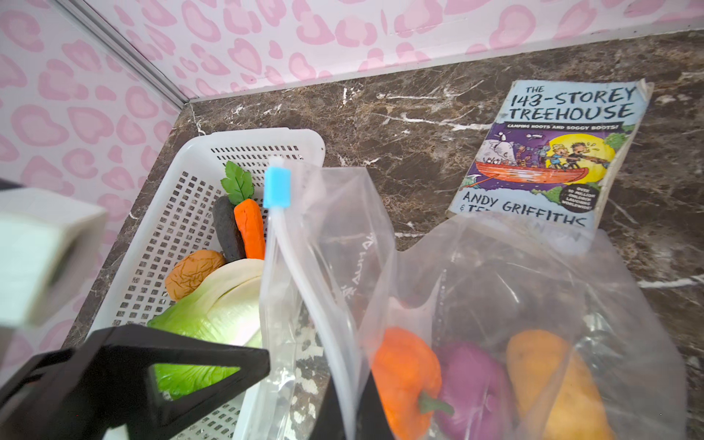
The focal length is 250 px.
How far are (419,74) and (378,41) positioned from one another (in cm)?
9.7

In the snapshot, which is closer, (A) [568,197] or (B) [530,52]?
(A) [568,197]

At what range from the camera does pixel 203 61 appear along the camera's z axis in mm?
564

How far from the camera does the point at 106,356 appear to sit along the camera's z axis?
118mm

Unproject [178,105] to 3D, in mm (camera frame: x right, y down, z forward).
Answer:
(-472, -299, 677)

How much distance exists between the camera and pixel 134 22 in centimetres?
51.6

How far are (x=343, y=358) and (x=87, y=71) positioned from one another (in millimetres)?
798

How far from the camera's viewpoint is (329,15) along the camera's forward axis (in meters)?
0.417

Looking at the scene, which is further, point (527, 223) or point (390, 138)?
point (390, 138)

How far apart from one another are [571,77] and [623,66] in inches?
2.04

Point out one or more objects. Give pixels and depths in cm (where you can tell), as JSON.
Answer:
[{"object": "carrot", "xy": [250, 228], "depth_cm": 37.1}, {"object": "brown potato", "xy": [194, 278]}, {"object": "cabbage", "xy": [213, 308], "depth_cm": 26.0}, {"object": "paperback book", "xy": [552, 153], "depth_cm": 27.3}, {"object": "white perforated basket", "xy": [171, 228], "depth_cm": 37.0}, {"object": "zipper", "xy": [277, 188]}]

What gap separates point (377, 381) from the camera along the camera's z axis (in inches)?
6.53

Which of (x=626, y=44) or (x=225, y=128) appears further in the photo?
(x=225, y=128)

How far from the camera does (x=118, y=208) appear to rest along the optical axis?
23.32 inches

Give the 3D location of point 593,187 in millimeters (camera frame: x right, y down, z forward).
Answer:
(241, -32, 244)

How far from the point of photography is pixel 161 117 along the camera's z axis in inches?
25.82

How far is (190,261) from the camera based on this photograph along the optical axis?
13.86 inches

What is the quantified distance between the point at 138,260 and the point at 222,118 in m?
0.364
